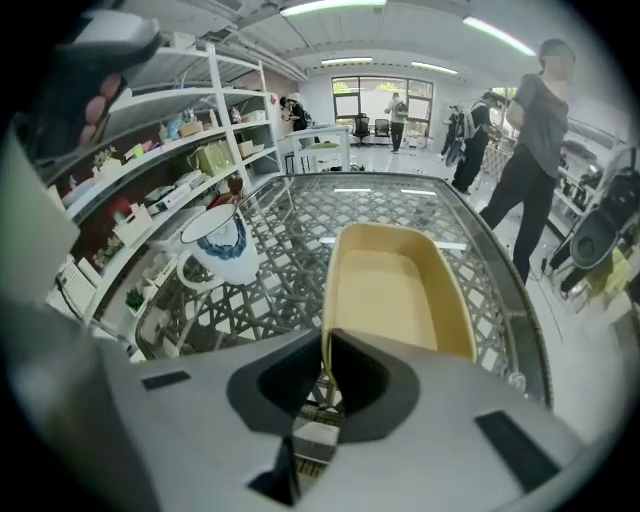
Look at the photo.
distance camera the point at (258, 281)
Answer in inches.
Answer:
8.6 in.
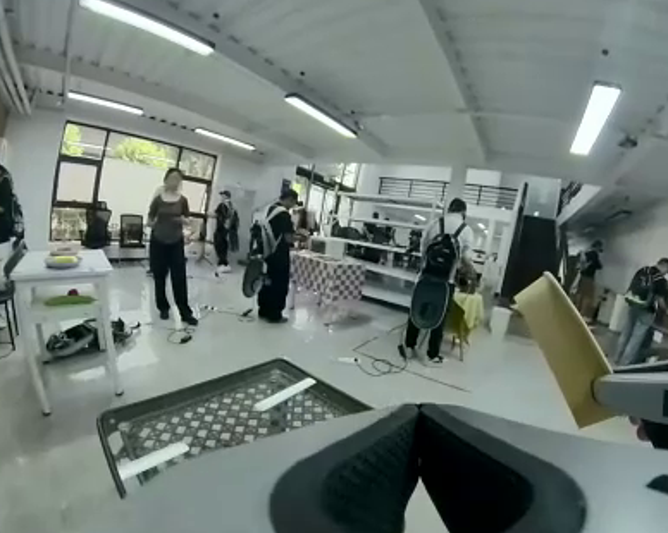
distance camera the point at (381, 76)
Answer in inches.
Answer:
97.5 in.
